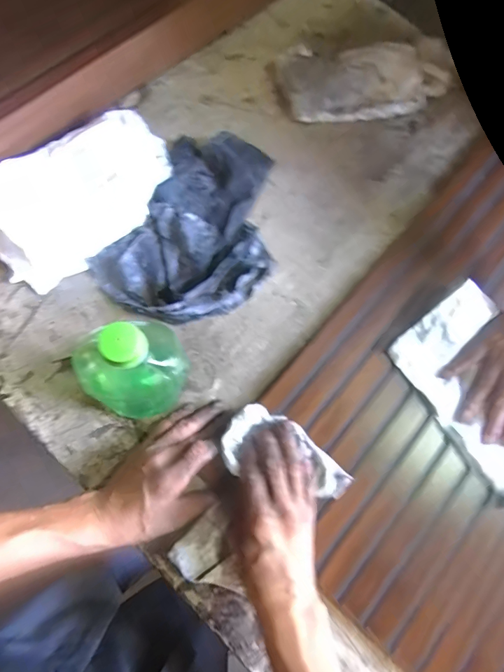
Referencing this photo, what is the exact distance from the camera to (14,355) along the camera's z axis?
0.460 metres

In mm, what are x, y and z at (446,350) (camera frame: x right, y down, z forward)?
(220, 16, 451)

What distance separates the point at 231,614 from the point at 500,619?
267mm

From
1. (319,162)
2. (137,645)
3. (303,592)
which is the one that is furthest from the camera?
(319,162)

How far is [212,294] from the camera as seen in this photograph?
1.499 feet

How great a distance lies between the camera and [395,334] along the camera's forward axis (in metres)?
0.459

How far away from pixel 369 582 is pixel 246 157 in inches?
19.50

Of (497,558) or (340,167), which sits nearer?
(497,558)

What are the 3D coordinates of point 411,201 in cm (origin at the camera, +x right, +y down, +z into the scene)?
(21.0, -17.6, 52.3)

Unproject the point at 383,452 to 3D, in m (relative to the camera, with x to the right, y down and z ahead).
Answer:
(0.144, 0.128, 0.435)

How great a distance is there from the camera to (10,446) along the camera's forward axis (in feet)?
3.431

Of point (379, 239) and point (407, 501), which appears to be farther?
point (379, 239)

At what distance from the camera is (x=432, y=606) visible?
1.295ft

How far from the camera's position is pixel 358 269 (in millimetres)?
495

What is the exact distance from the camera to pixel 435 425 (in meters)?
0.441

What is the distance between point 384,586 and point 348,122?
56.7 cm

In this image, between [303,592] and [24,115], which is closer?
[303,592]

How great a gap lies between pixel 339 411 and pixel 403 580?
0.582 ft

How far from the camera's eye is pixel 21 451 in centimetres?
104.0

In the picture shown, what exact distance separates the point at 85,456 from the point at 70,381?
0.085 meters

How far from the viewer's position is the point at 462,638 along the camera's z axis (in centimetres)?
38.8

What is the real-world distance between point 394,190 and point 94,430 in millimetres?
478

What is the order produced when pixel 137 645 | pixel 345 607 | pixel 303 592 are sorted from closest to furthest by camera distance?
pixel 303 592
pixel 345 607
pixel 137 645
